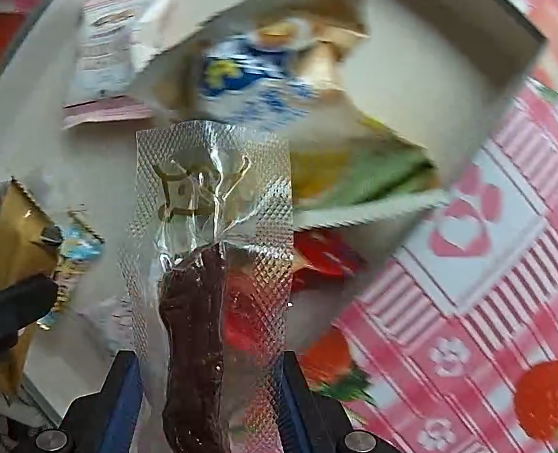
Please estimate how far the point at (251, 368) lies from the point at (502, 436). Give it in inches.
From the point at (251, 368) to the point at (502, 436) it is 8.5 inches.

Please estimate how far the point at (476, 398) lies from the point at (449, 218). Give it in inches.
From the point at (476, 398) to the point at (449, 218) it is 4.4 inches.

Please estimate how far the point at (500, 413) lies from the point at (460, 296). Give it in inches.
From the point at (500, 413) to the point at (460, 296) it is 3.3 inches.

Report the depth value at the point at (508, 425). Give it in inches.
The point at (508, 425) sits 8.5 inches from the camera.

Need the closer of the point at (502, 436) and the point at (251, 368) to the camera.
Measured from the camera, the closer of the point at (502, 436) and the point at (251, 368) is the point at (251, 368).

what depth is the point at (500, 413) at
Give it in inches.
The range from the camera to the point at (500, 413) is 8.6 inches.

